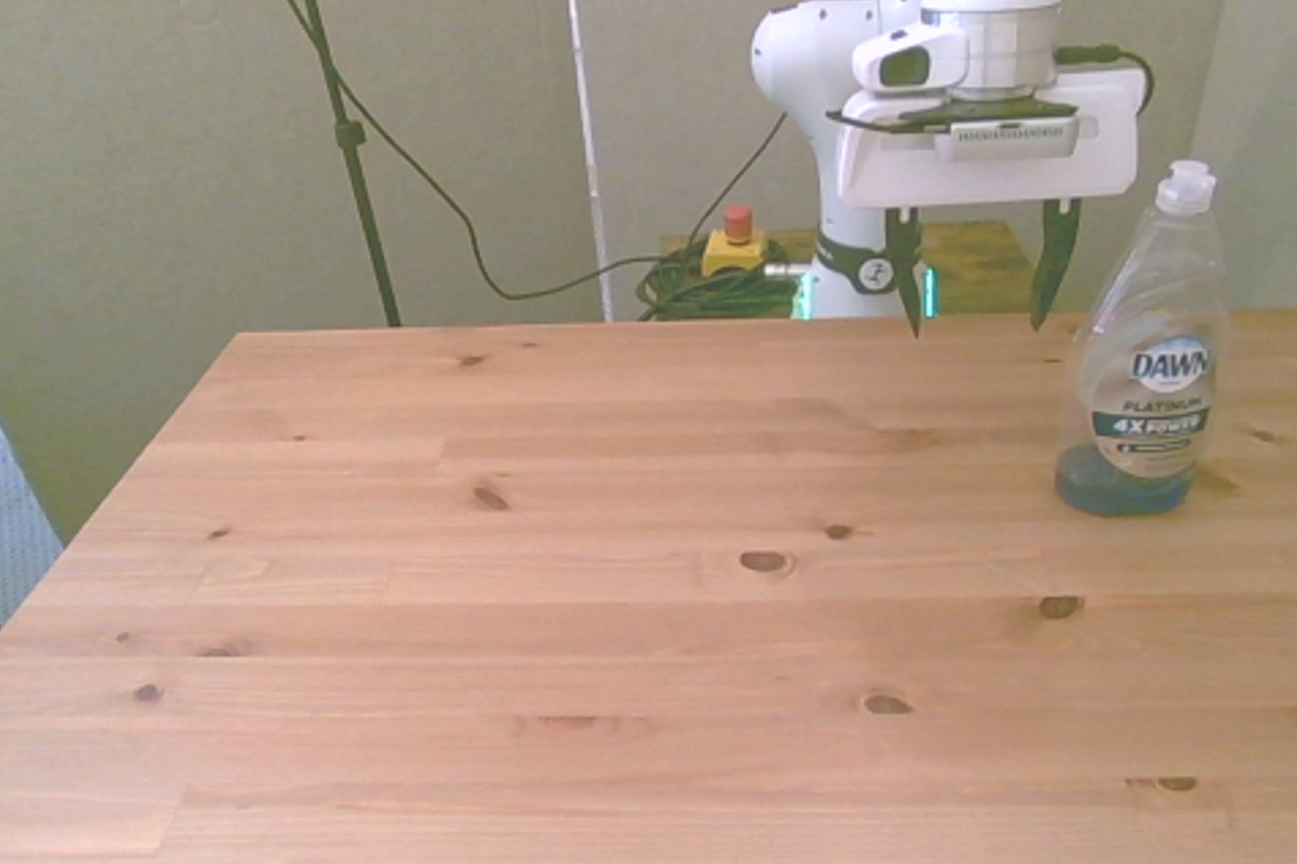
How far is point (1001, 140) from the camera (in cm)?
70.4
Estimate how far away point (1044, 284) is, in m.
0.75
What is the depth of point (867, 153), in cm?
70.8
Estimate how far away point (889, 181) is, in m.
0.72
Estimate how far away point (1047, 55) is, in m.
0.66
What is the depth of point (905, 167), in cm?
71.1
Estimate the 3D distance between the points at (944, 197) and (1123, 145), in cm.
11.9
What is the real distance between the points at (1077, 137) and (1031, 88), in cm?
5.8
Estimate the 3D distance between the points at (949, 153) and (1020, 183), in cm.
5.3
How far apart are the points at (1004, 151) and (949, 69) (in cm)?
7.4
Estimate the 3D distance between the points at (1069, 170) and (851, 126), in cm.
14.9
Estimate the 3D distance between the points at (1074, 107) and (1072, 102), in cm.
0.4
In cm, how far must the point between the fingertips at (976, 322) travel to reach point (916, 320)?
4.7
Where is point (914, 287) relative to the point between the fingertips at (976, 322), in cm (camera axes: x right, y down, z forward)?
-5.0, -2.3, -2.3
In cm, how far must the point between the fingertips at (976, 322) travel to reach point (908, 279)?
6.6
